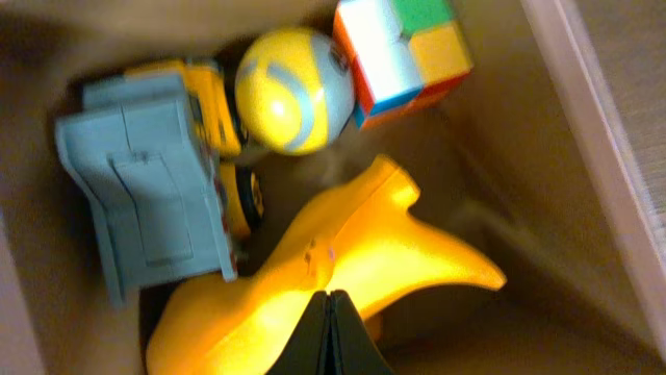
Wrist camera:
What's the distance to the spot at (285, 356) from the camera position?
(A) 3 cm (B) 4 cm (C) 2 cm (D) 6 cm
(D) 6 cm
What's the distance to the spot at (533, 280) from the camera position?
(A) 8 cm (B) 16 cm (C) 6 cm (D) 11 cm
(B) 16 cm
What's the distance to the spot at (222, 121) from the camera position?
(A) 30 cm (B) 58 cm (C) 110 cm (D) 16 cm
(D) 16 cm
